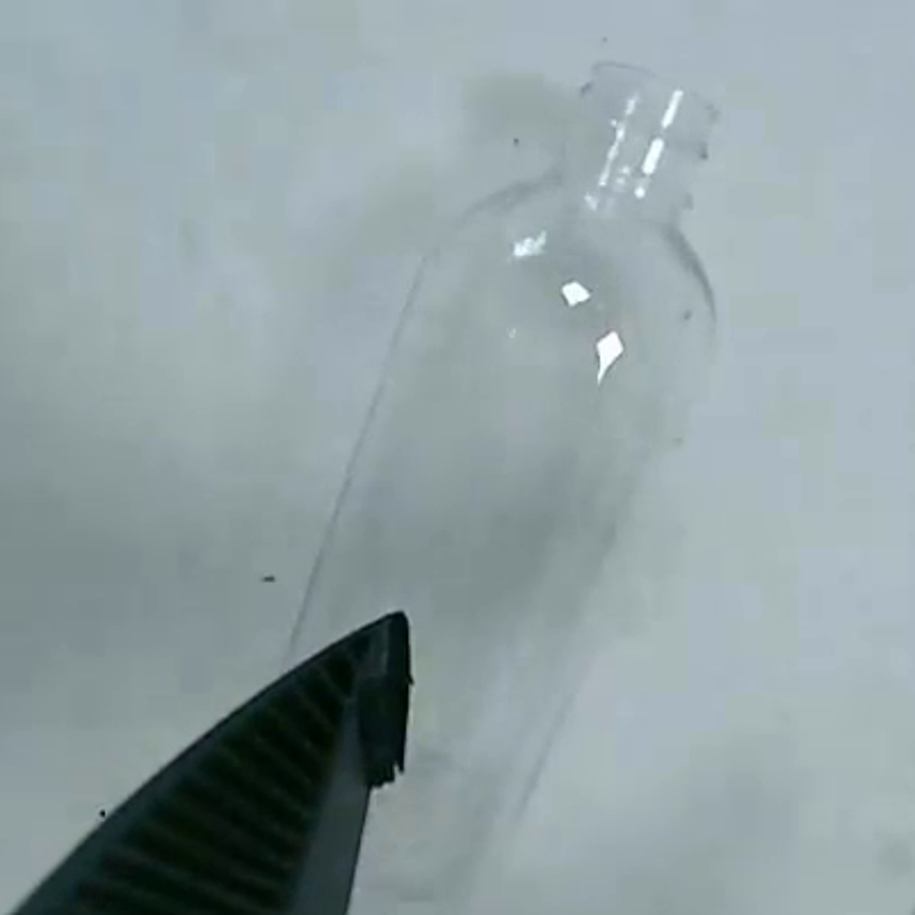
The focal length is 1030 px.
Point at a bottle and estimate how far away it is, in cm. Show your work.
Location: (553, 343)
Opposite edges: (368, 420), (616, 526)
Size in pixels = √((616 − 368)² + (526 − 420)²) = 270 px
Real size ≈ 4.6 cm
Depth = focal length × real size ÷ size in pixels = 1030 × 4.6 ÷ 270 = 17.5 cm
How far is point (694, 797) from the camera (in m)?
0.188
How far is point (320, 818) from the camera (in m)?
0.102
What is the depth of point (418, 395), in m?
0.170
